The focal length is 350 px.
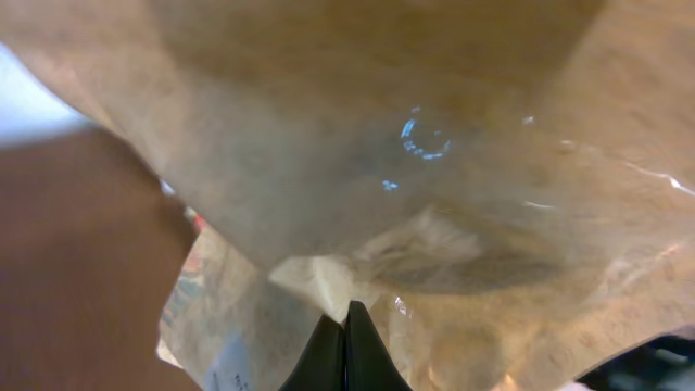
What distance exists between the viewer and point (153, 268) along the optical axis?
1.372ft

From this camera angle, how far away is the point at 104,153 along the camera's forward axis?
1.526 ft

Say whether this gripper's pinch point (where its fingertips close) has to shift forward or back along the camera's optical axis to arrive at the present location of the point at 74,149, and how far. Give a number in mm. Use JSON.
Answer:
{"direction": "forward", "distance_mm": 358}

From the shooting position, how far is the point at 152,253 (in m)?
0.426

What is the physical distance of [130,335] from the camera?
378 millimetres

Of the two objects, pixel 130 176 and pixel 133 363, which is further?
pixel 130 176

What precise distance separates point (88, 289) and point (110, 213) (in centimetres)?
9.4

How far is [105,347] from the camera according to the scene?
1.200ft

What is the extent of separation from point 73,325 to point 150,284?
79 mm

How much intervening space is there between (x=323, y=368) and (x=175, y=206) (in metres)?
0.461

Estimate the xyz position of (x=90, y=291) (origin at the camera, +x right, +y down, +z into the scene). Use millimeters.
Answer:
(-284, 105, 385)

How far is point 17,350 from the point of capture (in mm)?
341

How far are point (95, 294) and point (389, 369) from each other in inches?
17.29

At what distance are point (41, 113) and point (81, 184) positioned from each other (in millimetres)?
104

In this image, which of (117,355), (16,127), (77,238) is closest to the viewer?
(117,355)

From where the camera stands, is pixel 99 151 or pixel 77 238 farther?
pixel 99 151

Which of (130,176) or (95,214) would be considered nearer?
(95,214)

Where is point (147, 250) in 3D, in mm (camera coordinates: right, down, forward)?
(-244, 66, 426)

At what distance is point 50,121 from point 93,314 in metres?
0.265

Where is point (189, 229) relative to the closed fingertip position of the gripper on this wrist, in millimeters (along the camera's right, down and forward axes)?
(-205, 10, 360)

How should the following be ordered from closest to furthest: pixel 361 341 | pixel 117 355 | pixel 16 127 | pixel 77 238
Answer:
pixel 361 341 → pixel 117 355 → pixel 77 238 → pixel 16 127

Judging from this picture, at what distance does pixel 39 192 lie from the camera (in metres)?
0.414

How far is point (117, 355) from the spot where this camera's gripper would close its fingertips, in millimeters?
385

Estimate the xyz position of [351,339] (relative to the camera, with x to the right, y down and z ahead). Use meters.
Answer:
(0.001, 0.029, 0.072)

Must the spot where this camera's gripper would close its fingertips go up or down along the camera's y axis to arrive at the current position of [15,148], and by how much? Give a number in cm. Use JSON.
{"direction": "up", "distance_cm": 9.3}

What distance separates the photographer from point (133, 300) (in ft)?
1.296

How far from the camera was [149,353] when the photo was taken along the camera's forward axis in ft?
1.234
